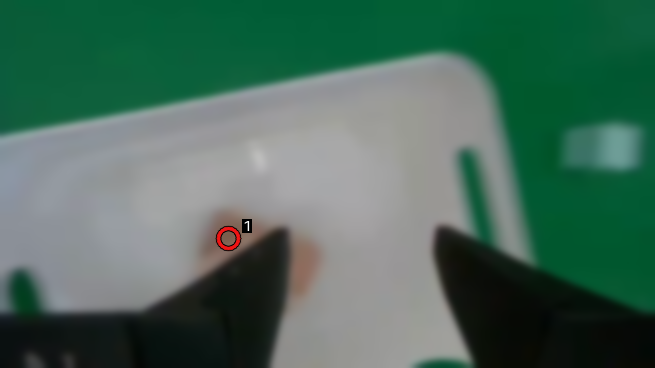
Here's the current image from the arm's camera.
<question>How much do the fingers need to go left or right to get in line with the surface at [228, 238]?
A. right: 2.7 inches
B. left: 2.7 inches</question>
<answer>B</answer>
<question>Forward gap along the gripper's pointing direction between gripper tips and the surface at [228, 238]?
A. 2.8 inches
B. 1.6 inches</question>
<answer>A</answer>
